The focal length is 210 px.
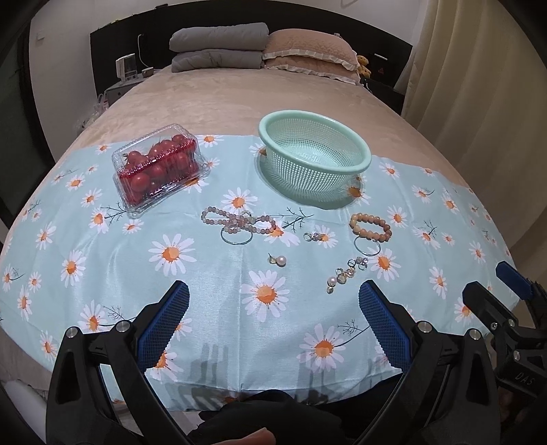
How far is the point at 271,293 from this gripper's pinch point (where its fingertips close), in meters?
0.12

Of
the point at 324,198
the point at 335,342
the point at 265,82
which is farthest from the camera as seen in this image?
the point at 265,82

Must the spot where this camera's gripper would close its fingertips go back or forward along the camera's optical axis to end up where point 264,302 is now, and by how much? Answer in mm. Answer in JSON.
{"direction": "forward", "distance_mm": 103}

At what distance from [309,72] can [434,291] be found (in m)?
1.44

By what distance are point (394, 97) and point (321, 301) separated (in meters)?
1.90

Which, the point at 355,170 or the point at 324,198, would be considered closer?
the point at 355,170

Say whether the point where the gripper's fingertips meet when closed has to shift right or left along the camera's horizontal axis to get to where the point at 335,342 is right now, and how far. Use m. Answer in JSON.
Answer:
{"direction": "right", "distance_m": 0.076}

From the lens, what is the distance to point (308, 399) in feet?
0.58

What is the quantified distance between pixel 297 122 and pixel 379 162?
22.4cm

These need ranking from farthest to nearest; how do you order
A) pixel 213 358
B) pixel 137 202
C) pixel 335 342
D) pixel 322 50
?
pixel 322 50 > pixel 137 202 > pixel 335 342 > pixel 213 358

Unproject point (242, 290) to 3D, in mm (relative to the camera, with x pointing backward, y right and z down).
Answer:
(-238, -35, 82)

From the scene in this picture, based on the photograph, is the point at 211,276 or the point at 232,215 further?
the point at 232,215

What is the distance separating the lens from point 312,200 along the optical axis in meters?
0.35

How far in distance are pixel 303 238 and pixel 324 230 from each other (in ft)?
0.13

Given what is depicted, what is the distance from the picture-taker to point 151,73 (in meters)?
1.12

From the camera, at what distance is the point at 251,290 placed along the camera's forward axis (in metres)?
0.24

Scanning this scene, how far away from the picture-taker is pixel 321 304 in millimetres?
239

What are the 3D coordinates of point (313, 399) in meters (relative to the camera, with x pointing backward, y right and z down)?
(-0.178, 0.048, 0.209)

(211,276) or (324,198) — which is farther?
(324,198)

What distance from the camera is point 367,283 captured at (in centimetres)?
10.3

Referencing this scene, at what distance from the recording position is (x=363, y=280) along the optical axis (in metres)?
0.27

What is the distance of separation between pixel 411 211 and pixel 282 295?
32.7 cm

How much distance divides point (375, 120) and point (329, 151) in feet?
1.46

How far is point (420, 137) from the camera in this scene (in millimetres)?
738

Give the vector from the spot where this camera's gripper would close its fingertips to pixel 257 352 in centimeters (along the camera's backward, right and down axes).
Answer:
(-7.0, -1.6, 11.0)

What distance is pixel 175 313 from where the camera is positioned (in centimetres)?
8.9

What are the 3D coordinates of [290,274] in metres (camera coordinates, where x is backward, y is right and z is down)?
(-0.260, 0.023, 0.066)
